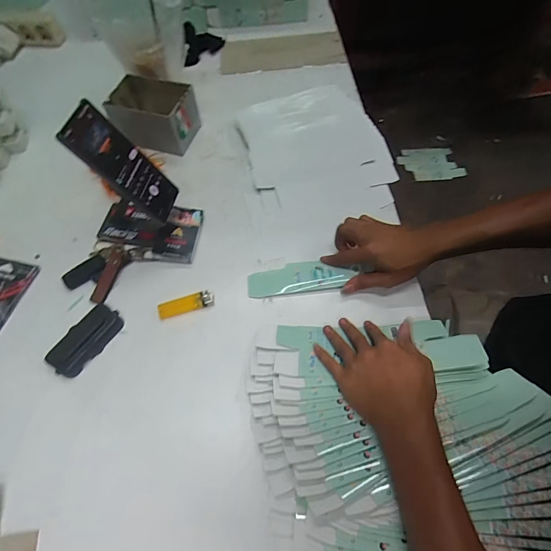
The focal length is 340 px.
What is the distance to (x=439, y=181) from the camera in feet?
5.118

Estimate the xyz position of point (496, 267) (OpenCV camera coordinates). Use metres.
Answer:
(0.373, -0.012, 0.582)

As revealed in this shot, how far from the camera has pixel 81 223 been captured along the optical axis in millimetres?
603

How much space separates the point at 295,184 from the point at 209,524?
0.517m

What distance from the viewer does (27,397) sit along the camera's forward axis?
0.454m

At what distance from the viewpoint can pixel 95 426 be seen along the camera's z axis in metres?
0.438

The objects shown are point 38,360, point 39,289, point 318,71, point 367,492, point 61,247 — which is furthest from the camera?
point 318,71

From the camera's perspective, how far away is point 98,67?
1.005 metres

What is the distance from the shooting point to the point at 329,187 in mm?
607

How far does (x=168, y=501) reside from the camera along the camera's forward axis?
391 millimetres

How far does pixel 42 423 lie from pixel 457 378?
1.742 ft

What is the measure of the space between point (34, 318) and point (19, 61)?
2.893 ft

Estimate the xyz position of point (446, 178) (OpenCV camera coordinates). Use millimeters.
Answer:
(766, -429, 1571)

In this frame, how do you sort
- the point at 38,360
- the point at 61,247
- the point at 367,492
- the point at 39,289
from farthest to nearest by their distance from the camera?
the point at 61,247, the point at 39,289, the point at 38,360, the point at 367,492

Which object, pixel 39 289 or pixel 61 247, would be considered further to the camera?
pixel 61 247

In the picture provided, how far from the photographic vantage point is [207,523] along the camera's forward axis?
377 millimetres

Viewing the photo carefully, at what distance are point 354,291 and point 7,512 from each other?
0.513 meters

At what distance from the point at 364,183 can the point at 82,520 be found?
62.4cm

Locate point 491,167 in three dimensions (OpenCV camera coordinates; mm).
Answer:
(999, -494, 1633)

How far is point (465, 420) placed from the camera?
36.9 cm

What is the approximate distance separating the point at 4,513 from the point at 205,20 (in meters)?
1.136

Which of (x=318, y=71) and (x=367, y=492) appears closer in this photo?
(x=367, y=492)

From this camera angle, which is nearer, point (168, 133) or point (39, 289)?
point (39, 289)
